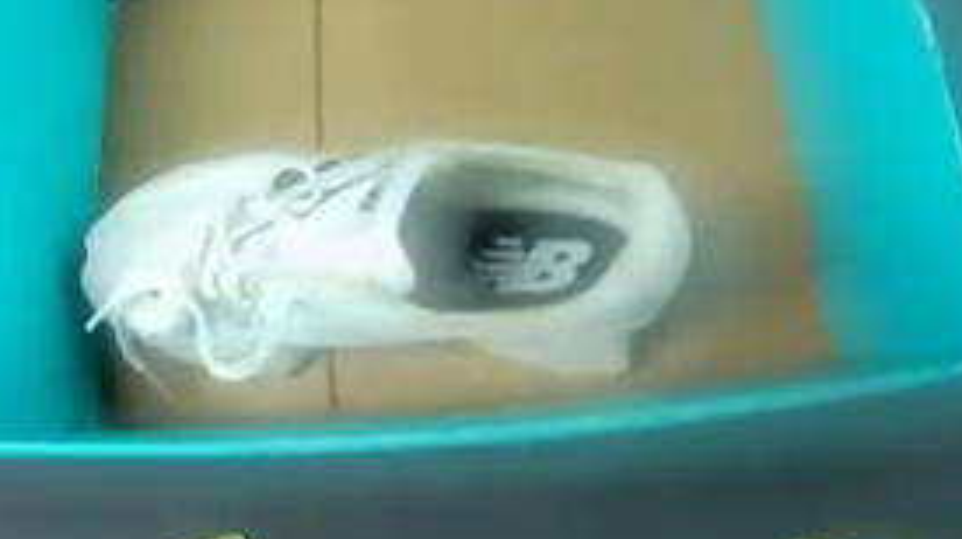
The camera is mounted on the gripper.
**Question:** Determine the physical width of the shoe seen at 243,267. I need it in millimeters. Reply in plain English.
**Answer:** For the shoe seen at 243,267, the width is 71 mm.

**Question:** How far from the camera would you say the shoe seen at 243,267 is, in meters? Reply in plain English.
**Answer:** The depth of the shoe seen at 243,267 is 0.279 m.

